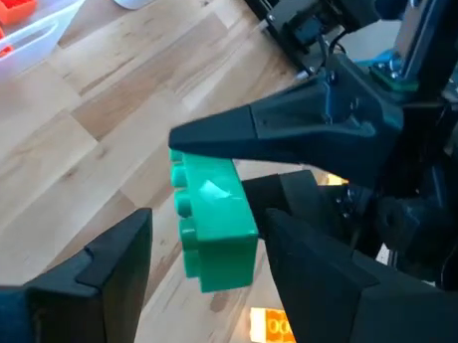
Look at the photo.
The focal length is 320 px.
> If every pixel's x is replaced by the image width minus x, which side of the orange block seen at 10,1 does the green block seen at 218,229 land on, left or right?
left
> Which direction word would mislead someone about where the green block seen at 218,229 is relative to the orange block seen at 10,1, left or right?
left
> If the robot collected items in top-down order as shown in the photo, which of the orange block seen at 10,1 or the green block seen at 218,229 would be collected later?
the green block
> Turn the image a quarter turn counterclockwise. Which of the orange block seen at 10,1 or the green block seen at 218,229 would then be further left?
the orange block
